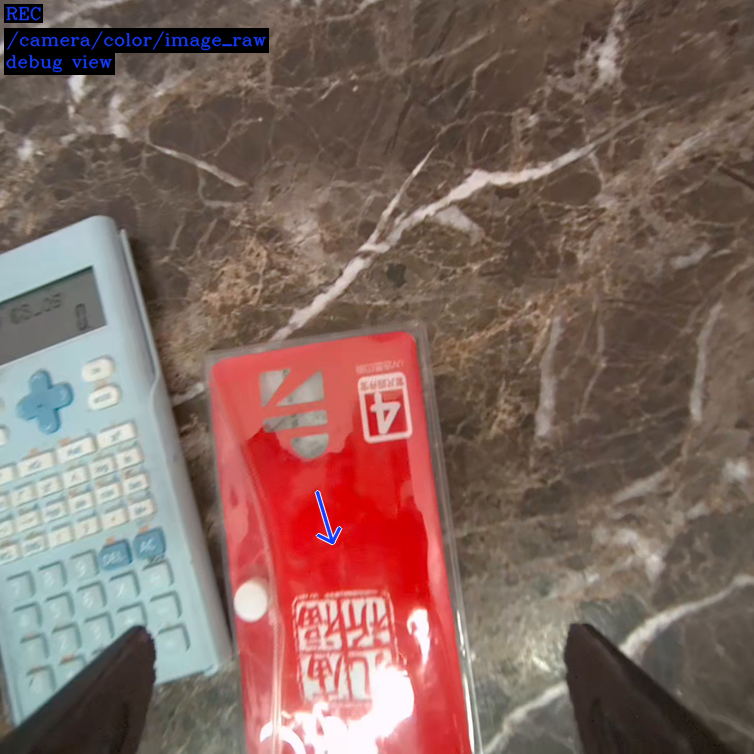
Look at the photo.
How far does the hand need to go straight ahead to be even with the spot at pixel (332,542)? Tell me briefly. 2.0 inches.
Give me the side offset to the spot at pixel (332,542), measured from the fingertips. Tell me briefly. Estimate: 0.3 inches left.
